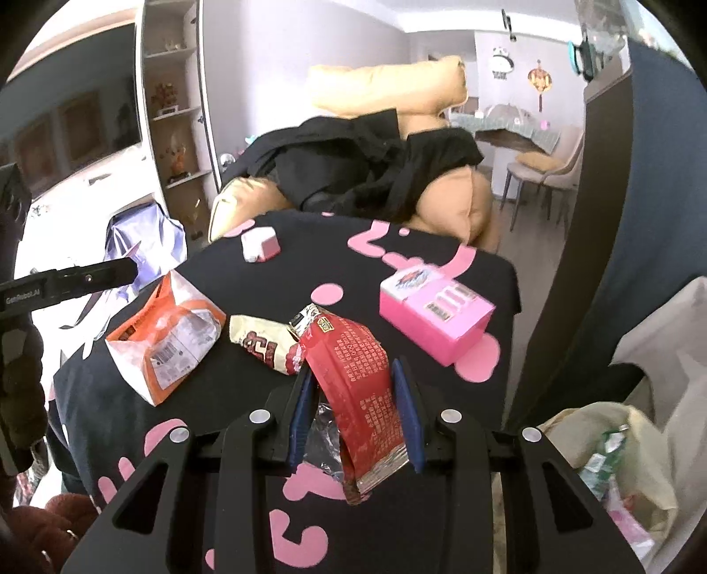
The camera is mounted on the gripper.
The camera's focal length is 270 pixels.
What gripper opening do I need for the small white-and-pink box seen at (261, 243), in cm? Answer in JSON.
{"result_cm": 6.1}
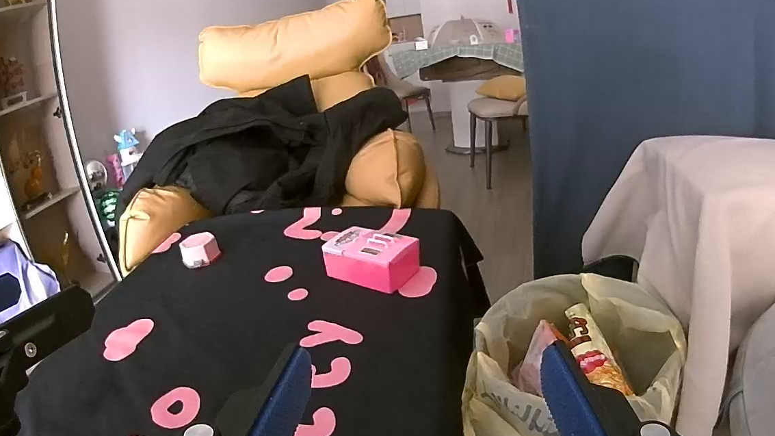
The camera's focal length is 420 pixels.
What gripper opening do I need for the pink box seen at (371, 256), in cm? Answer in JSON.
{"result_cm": 7.6}
